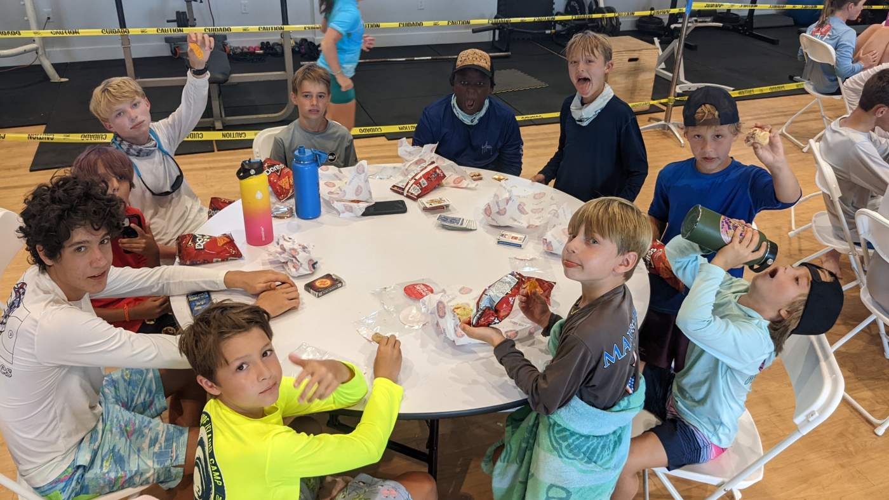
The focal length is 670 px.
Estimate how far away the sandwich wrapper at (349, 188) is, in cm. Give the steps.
Edges: (359, 161), (359, 216)
Actual span across the line of sight ≈ 21.2 cm
Span in pixels = 216 − 161 = 55 px
Distance = focal length × actual span ÷ span in pixels = 670 × 21.2 ÷ 55 = 258.3 cm
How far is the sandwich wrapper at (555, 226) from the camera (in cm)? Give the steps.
Edges: (565, 204), (547, 253)
Actual span across the line of sight ≈ 18.1 cm
Span in pixels = √((565 − 547)² + (253 − 204)²) = 52 px
Distance = focal length × actual span ÷ span in pixels = 670 × 18.1 ÷ 52 = 233.2 cm
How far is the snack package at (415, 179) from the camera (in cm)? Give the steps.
Edges: (396, 193), (439, 166)
Actual span across the line of sight ≈ 21.0 cm
Span in pixels = √((439 − 396)² + (193 − 166)²) = 51 px
Distance = focal length × actual span ÷ span in pixels = 670 × 21.0 ÷ 51 = 275.9 cm
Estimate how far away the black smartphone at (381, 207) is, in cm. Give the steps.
Edges: (362, 213), (407, 209)
Actual span across the line of sight ≈ 17.6 cm
Span in pixels = √((407 − 362)² + (213 − 209)²) = 45 px
Distance = focal length × actual span ÷ span in pixels = 670 × 17.6 ÷ 45 = 262.0 cm
